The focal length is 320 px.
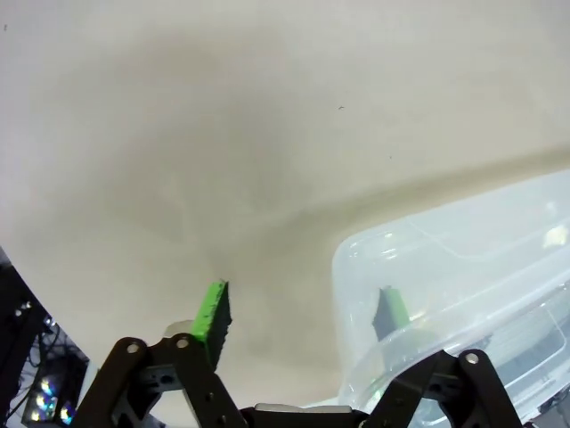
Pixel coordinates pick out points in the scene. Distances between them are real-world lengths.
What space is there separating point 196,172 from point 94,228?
7.1 cm

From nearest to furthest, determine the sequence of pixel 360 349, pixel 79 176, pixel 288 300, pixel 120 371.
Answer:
pixel 120 371 < pixel 79 176 < pixel 288 300 < pixel 360 349

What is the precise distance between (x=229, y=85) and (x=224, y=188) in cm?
5.3

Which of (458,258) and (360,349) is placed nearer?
(458,258)

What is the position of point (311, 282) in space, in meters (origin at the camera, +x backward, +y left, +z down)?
(-0.206, -0.017, 0.041)

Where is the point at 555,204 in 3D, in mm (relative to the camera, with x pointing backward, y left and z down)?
(-204, -228, -12)

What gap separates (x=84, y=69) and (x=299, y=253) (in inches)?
6.19

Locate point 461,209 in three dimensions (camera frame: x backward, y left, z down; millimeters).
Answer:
(-195, -119, -6)

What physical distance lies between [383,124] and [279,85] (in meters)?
0.059

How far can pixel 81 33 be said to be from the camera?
0.374 ft

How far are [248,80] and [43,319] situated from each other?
1.414m

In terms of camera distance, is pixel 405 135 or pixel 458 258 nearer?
pixel 405 135

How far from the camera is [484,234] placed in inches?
8.03

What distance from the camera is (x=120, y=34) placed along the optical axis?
0.390ft

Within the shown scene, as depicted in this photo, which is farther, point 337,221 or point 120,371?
point 337,221

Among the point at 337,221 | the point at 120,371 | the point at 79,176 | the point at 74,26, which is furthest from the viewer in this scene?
the point at 337,221

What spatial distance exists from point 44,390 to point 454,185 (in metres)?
2.116

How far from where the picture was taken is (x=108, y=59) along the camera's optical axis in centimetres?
12.4

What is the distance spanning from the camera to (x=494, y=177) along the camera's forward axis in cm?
18.8

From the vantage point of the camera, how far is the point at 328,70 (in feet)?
0.469

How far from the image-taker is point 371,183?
0.177m

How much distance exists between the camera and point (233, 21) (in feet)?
0.413

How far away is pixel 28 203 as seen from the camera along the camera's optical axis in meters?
0.150
